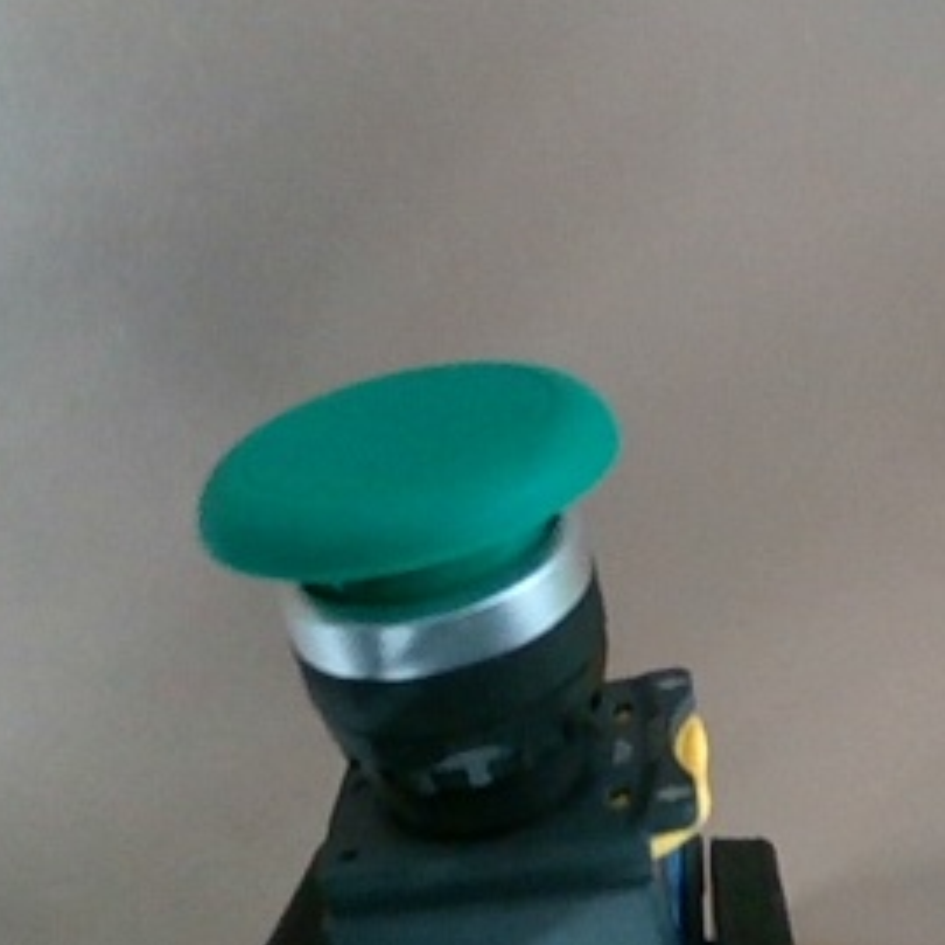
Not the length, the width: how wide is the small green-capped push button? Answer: 3.7 centimetres
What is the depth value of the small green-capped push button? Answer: 12.4 centimetres
